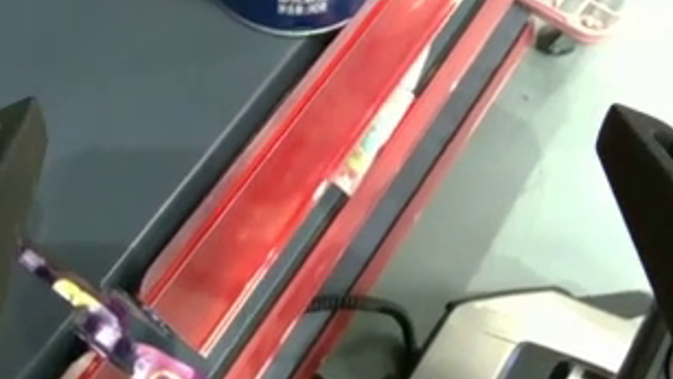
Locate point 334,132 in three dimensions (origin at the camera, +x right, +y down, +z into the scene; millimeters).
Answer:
(-1, -20, 256)

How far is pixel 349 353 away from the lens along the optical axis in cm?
112.3

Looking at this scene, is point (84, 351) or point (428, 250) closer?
point (84, 351)

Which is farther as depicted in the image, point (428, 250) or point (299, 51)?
point (428, 250)

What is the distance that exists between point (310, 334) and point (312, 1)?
2.762 feet

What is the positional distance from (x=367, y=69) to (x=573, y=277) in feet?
3.44

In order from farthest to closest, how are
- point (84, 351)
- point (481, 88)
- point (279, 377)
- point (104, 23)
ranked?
point (481, 88) → point (279, 377) → point (104, 23) → point (84, 351)

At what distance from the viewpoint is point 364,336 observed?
1.14 meters

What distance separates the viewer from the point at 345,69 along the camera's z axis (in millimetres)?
253

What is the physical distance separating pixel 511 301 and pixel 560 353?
0.287 ft

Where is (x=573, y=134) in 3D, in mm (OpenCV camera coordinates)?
(414, -97, 1313)

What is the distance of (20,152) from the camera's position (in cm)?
11.1

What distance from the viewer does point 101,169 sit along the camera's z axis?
0.728 ft

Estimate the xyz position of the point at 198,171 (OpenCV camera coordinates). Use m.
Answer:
(-0.044, -0.005, 0.225)

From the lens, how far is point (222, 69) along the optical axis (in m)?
0.24

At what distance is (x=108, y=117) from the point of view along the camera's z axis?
22.9 centimetres

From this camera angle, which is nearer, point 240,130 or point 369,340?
point 240,130

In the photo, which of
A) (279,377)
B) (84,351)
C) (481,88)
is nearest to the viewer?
(84,351)

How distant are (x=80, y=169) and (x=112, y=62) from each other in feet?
0.13

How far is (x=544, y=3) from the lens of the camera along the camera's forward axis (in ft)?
4.16

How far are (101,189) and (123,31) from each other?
0.195 feet

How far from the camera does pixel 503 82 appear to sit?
1.25 metres
